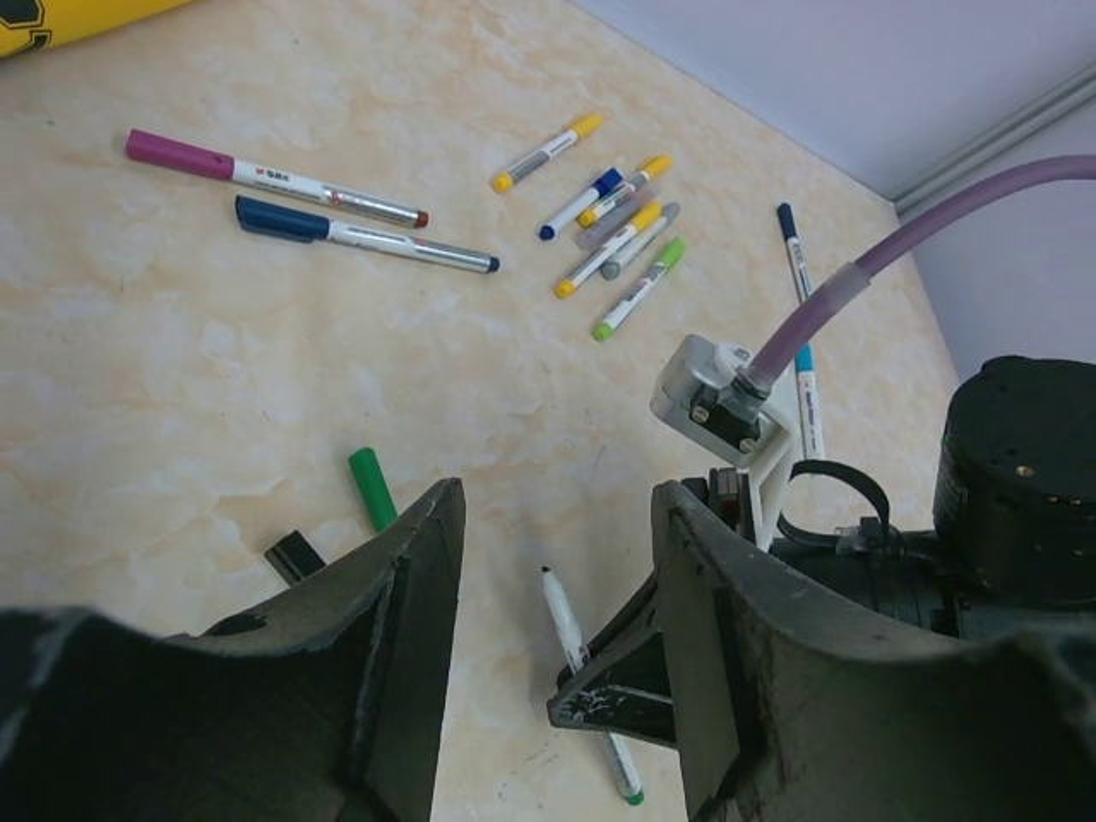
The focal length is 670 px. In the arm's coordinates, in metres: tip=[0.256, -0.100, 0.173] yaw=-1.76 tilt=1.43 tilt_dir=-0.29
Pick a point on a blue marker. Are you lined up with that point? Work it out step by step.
Blue marker: at (610, 178)
Going straight down, the gripper lands at: (331, 629)
Offset right in the image ≈ 0.136 m
Offset up in the image ≈ 0.330 m
Image right, in the arm's axes = (cos(yaw), sin(yaw)) = (cos(-1.76), sin(-1.76)) = (-0.188, -0.982)
Image up, in the arm's axes = (-sin(yaw), cos(yaw)) = (0.982, -0.188)
Move = offset right * image right + offset up * image up = 0.136 * (-0.188, -0.982) + 0.330 * (0.982, -0.188) = (0.298, -0.196) m
Goal = tip + move = (0.256, -0.100) + (0.298, -0.196) = (0.554, -0.296) m
Distance to move = sqrt(0.298^2 + (-0.196)^2) = 0.357 m
Lined up (within 0.02 m)? 0.357 >= 0.02, so no
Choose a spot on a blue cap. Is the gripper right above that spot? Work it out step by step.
Blue cap: at (264, 218)
Going straight down, the gripper lands at: (331, 629)
Offset right in the image ≈ -0.068 m
Offset up in the image ≈ 0.170 m
Image right, in the arm's axes = (cos(yaw), sin(yaw)) = (cos(-1.76), sin(-1.76)) = (-0.188, -0.982)
Image up, in the arm's axes = (-sin(yaw), cos(yaw)) = (0.982, -0.188)
Move = offset right * image right + offset up * image up = -0.068 * (-0.188, -0.982) + 0.170 * (0.982, -0.188) = (0.180, 0.035) m
Goal = tip + move = (0.256, -0.100) + (0.180, 0.035) = (0.436, -0.065) m
Distance to move = sqrt(0.180^2 + 0.035^2) = 0.183 m
Lined up (within 0.02 m)? 0.183 >= 0.02, so no
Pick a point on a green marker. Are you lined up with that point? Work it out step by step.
Green marker: at (675, 249)
Going straight down, the gripper lands at: (331, 629)
Offset right in the image ≈ 0.202 m
Offset up in the image ≈ 0.302 m
Image right, in the arm's axes = (cos(yaw), sin(yaw)) = (cos(-1.76), sin(-1.76)) = (-0.188, -0.982)
Image up, in the arm's axes = (-sin(yaw), cos(yaw)) = (0.982, -0.188)
Move = offset right * image right + offset up * image up = 0.202 * (-0.188, -0.982) + 0.302 * (0.982, -0.188) = (0.259, -0.255) m
Goal = tip + move = (0.256, -0.100) + (0.259, -0.255) = (0.515, -0.355) m
Distance to move = sqrt(0.259^2 + (-0.255)^2) = 0.363 m
Lined up (within 0.02 m)? 0.363 >= 0.02, so no
